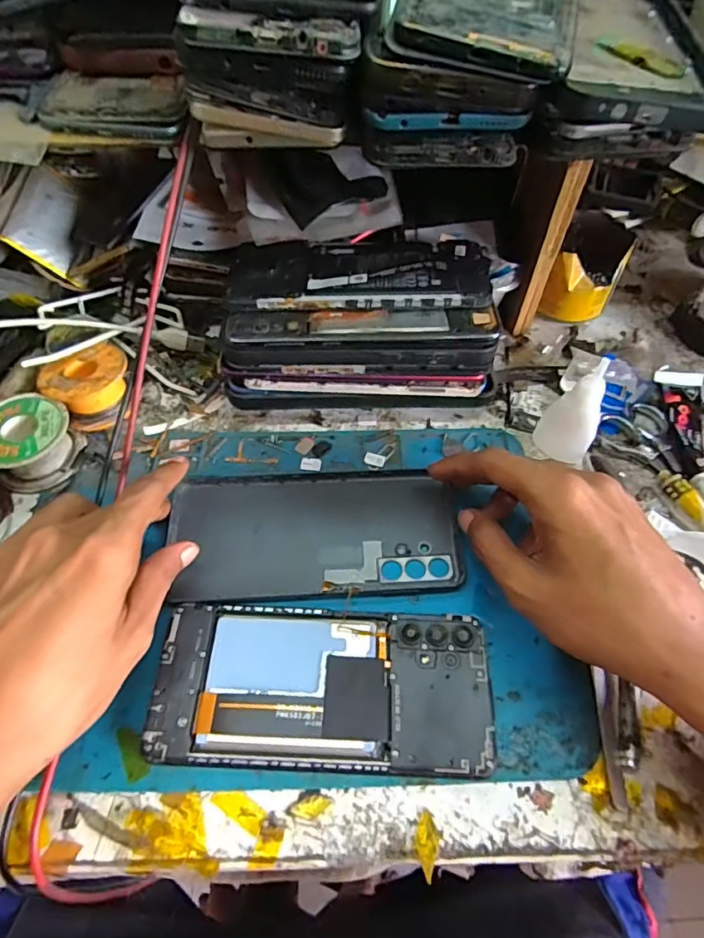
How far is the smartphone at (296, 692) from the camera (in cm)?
25.2
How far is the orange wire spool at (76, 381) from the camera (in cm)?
34.1
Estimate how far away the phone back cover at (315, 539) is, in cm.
30.0
